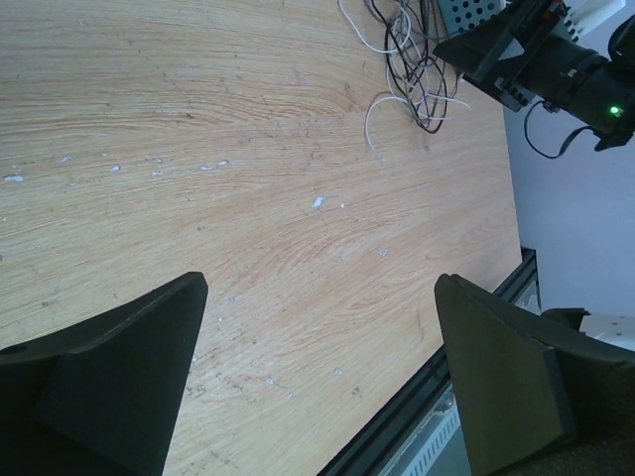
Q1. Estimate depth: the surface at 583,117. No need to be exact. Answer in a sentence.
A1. The surface at 583,117 has a depth from the camera of 15 inches.

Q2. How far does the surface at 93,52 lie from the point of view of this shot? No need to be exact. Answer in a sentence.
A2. From the look of it, the surface at 93,52 is 9 inches from the camera.

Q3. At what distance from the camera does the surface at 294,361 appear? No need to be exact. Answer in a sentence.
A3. The surface at 294,361 has a depth from the camera of 14 inches.

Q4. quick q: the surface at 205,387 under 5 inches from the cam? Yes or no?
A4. no

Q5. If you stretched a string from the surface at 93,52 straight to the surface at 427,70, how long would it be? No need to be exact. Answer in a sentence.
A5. The distance separating the surface at 93,52 and the surface at 427,70 is roughly 17 inches.

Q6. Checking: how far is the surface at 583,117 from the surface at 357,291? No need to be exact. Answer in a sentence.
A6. Going straight from the surface at 583,117 to the surface at 357,291 covers 11 inches.

